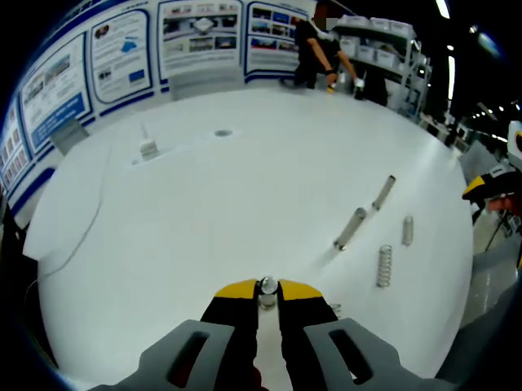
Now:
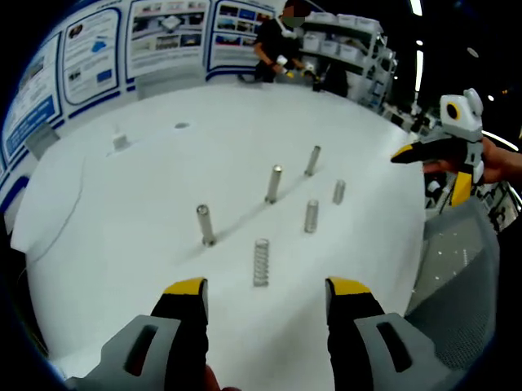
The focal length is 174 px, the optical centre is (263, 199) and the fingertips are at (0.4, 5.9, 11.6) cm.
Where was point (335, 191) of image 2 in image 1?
[404, 230]
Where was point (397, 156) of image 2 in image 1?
[469, 192]
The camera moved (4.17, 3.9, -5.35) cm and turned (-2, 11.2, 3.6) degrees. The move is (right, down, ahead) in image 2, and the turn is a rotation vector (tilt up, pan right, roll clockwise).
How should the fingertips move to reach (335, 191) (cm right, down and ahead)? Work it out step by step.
Same point in image 1: (404, 230)
Lens distortion: too large to triangulate
Depth by eye ≈ 27.2 cm
Right of the camera ≈ 12.0 cm
Down from the camera ≈ -1.3 cm
Offset = (right, down, depth) − fingertips = (12.0, -1.3, 27.2) − (0.4, 5.9, 11.6) = (11.6, -7.2, 15.6) cm
Between the fingers? no
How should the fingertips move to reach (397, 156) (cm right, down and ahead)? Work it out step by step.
Same point in image 1: (469, 192)
Lens distortion: too large to triangulate
Depth by eye ≈ 20.8 cm
Right of the camera ≈ 21.1 cm
Down from the camera ≈ -6.7 cm
Offset = (right, down, depth) − fingertips = (21.1, -6.7, 20.8) − (0.4, 5.9, 11.6) = (20.7, -12.6, 9.2) cm
Between the fingers? no
